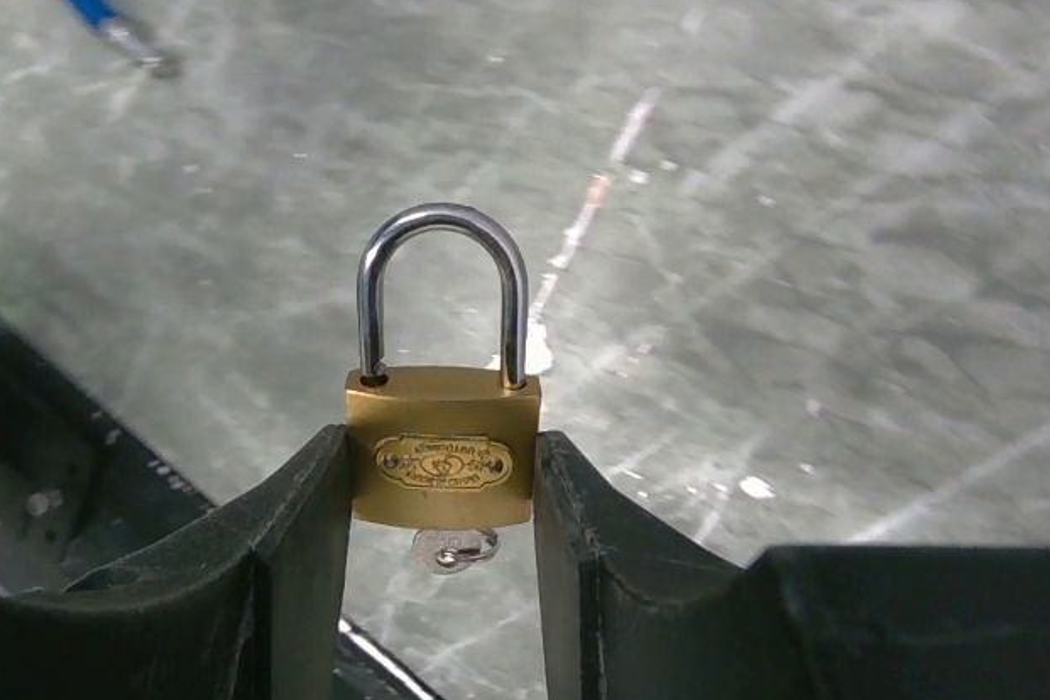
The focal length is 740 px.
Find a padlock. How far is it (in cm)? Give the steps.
Location: (442, 420)
Edges: (442, 203), (442, 530)
Size in the image = 530 - 203 = 327 px
Physical size: about 6.2 cm
Distance = focal length * physical size / size in the image = 740 * 6.2 / 327 = 14.0 cm
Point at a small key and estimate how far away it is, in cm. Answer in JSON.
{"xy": [447, 552], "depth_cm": 15.7}
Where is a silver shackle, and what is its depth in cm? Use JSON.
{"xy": [462, 220], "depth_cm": 12.6}
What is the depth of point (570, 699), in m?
0.08
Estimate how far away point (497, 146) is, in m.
0.23
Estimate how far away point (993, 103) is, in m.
0.18
